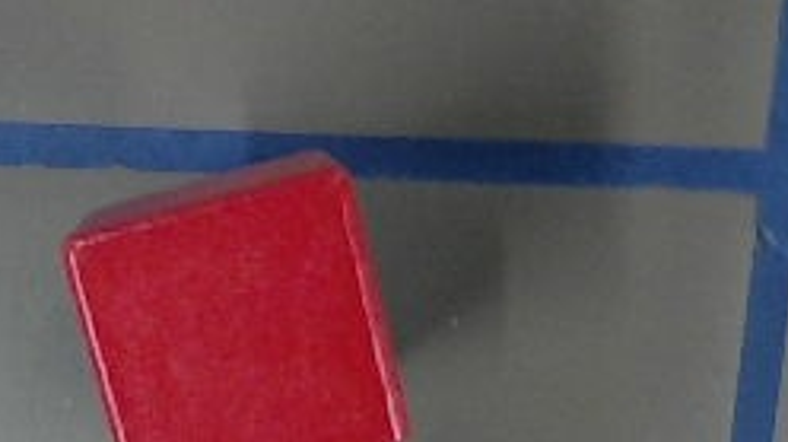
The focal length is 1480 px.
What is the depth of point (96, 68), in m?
0.331
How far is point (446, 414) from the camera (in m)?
0.347
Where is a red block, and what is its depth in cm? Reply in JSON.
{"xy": [230, 303], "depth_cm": 25.1}
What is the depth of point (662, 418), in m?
0.346
